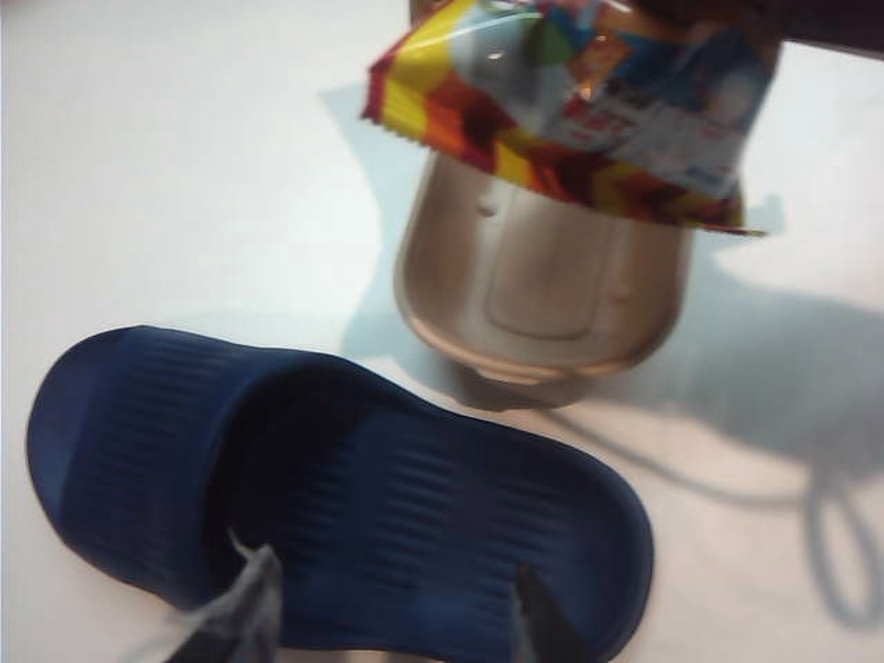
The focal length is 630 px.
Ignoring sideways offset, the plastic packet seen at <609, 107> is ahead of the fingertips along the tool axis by 9.1 centimeters.
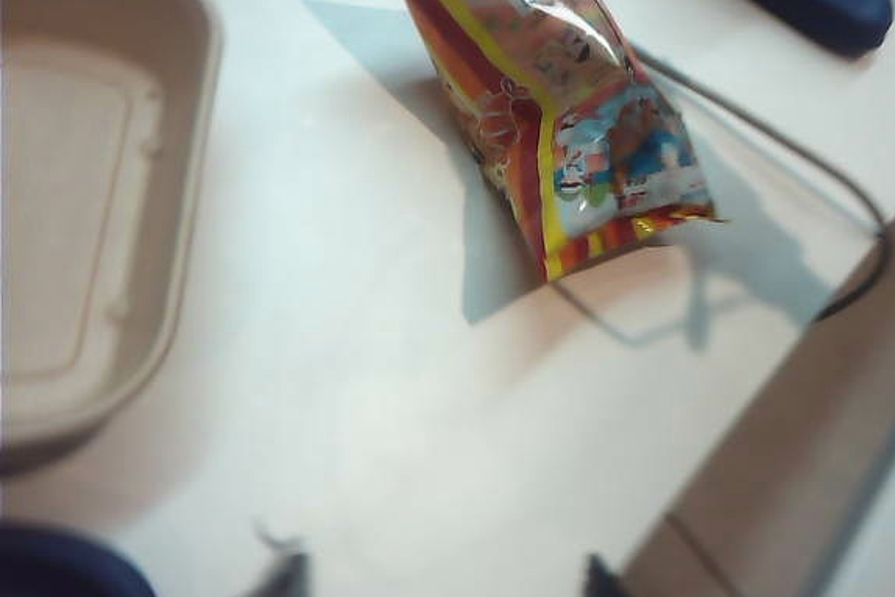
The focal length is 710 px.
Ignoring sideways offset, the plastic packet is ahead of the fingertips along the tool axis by 23.7 centimeters.
